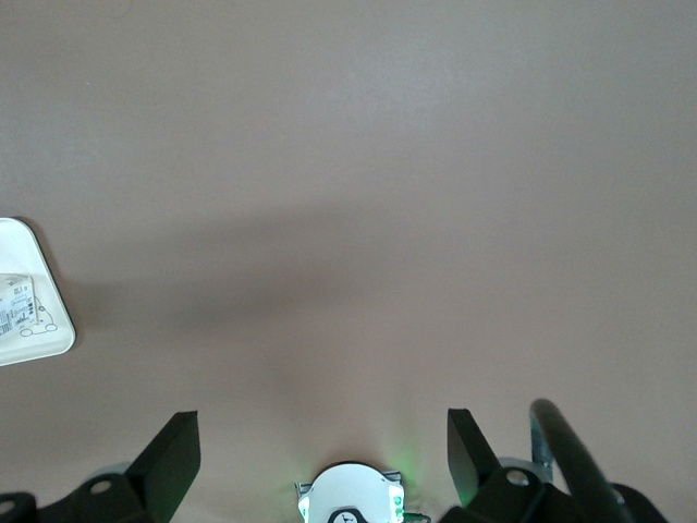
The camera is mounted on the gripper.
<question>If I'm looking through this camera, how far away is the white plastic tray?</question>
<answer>653mm</answer>
